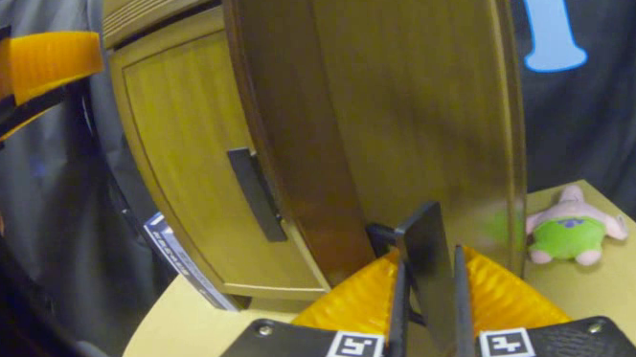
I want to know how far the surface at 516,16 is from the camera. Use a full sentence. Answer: The z-distance from the camera to the surface at 516,16 is 20.3 inches.
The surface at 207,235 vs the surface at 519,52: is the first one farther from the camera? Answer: Nope.
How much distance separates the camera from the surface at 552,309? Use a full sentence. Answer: The distance between the camera and the surface at 552,309 comes out to 2.9 inches.
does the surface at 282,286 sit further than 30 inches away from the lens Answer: Nope.
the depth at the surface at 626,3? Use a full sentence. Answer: The distance from the camera to the surface at 626,3 is 13.9 inches.
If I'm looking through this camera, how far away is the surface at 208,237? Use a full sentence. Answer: The picture puts the surface at 208,237 at a depth of 18.7 inches.
